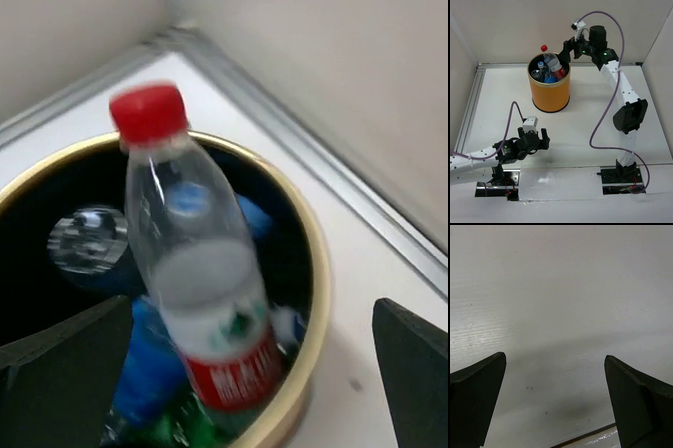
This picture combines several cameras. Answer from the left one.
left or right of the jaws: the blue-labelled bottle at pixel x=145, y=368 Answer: left
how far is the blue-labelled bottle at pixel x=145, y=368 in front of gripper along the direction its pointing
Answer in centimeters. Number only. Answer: 4.1
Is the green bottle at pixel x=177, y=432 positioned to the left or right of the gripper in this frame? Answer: left
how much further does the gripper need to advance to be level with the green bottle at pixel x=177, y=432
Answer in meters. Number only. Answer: 0.014
